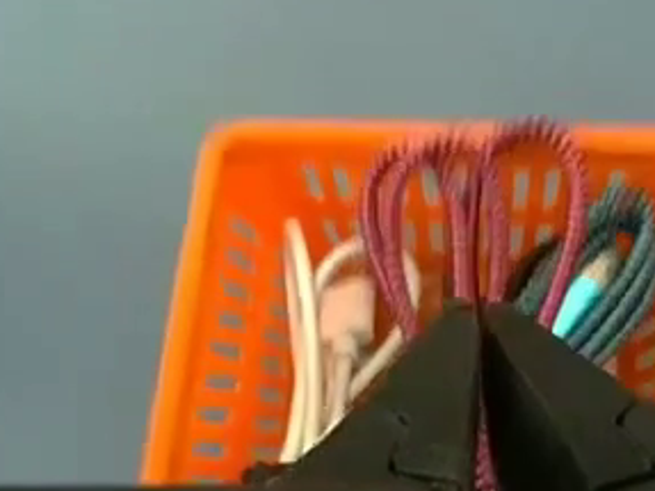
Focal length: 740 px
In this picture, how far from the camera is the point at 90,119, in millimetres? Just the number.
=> 256
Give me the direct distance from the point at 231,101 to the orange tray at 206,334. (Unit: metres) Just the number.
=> 0.108
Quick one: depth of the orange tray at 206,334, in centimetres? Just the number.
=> 16.2
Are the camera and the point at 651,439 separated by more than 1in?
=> yep
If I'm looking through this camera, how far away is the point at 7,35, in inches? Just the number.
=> 10.8
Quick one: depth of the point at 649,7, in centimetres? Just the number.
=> 22.7
